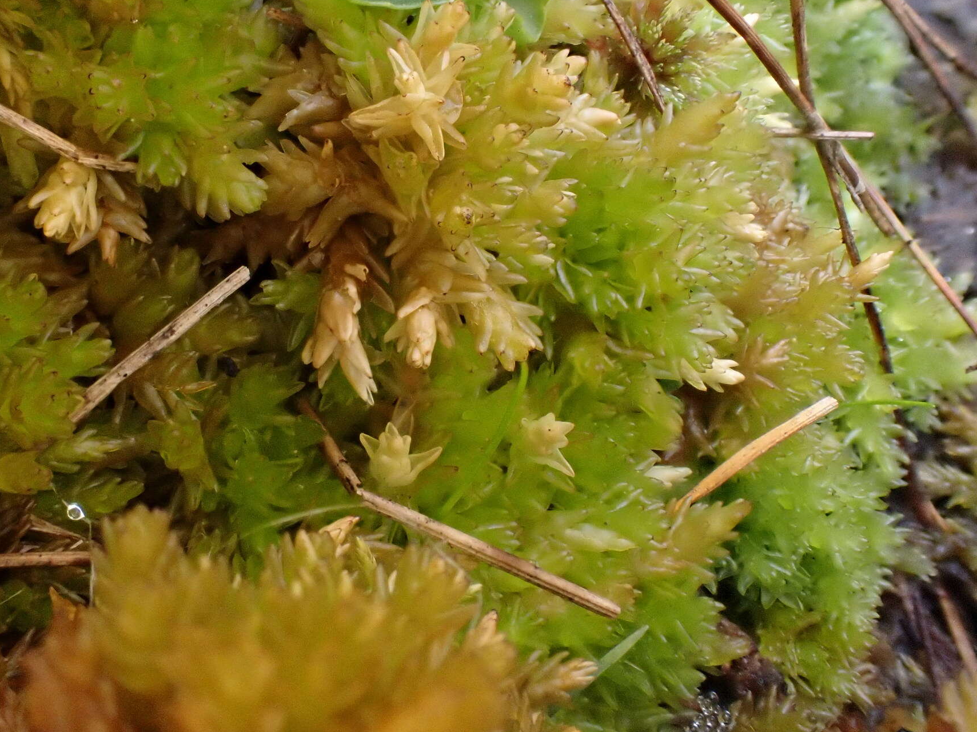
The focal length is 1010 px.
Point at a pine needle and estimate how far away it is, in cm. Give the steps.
Position in the image: (158, 343)
Edges: (71, 415), (247, 268)
Size in the image = sqrt((247 - 71)**2 + (415 - 268)**2) = 229 px
Physical size ~ 1.9 cm
Distance = focal length * physical size / size in the image = 1010 * 1.9 / 229 = 8.4 cm
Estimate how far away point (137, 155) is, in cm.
8.4
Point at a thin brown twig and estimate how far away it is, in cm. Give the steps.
Position in the image: (454, 534)
Edges: (299, 407), (618, 616)
Size in the image = sqrt((618 - 299)**2 + (616 - 407)**2) = 381 px
Physical size ~ 3.2 cm
Distance = focal length * physical size / size in the image = 1010 * 3.2 / 381 = 8.5 cm
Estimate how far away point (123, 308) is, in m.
0.085
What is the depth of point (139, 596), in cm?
5.8
